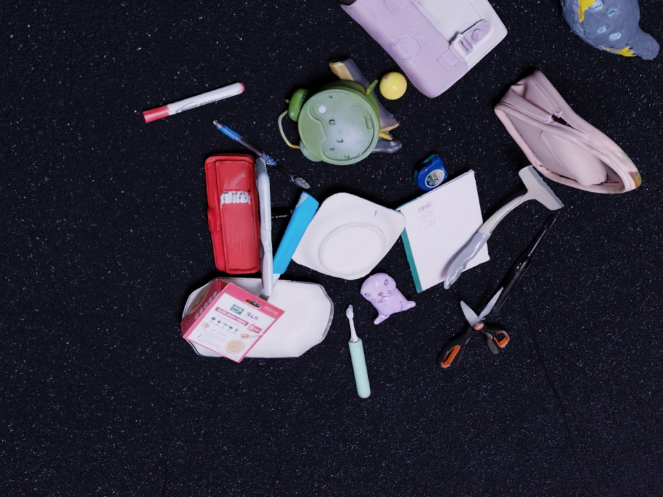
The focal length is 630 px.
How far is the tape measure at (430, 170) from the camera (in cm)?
104.2
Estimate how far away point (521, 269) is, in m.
1.191
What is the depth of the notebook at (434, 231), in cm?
111.1
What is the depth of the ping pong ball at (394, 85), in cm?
93.9
